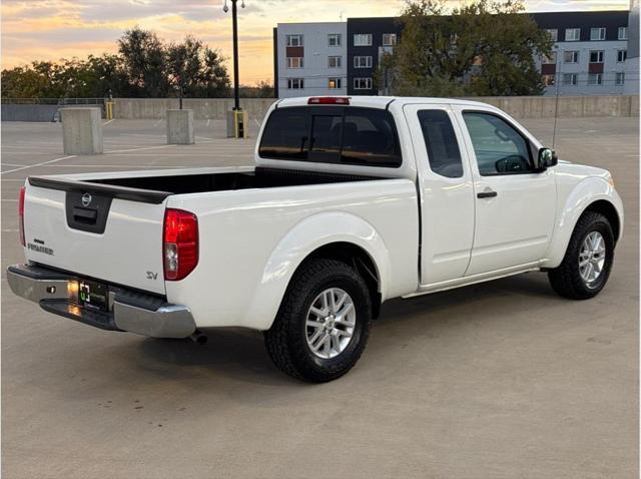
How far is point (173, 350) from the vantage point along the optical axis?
5648 mm

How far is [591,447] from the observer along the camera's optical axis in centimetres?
394

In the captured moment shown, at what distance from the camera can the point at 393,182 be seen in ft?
17.0

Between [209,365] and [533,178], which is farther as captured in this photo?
[533,178]

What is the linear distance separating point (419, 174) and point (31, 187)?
8.77ft

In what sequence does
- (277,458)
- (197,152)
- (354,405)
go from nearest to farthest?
(277,458) → (354,405) → (197,152)

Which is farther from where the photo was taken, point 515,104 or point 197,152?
point 515,104

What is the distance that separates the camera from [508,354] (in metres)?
5.43

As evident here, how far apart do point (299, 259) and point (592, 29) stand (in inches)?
3158

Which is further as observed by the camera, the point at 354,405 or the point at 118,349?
the point at 118,349

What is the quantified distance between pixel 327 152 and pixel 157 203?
2.14 meters

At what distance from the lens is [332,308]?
4.88m

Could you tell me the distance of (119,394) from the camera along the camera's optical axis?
188 inches

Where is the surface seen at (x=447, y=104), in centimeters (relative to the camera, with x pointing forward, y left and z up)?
(580, -98, 104)

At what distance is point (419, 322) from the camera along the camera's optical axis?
20.6 ft

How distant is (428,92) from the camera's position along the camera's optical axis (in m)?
47.8

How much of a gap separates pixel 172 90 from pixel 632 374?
70.0 m

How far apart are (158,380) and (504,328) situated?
9.16ft

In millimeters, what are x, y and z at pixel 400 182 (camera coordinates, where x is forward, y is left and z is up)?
(5238, -556, 395)

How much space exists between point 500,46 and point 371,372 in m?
58.5

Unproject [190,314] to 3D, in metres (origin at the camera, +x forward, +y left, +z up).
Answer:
(4.15, 0.72, -0.41)

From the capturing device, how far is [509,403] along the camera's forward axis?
4512 mm

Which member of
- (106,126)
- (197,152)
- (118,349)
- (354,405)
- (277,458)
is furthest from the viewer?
(106,126)
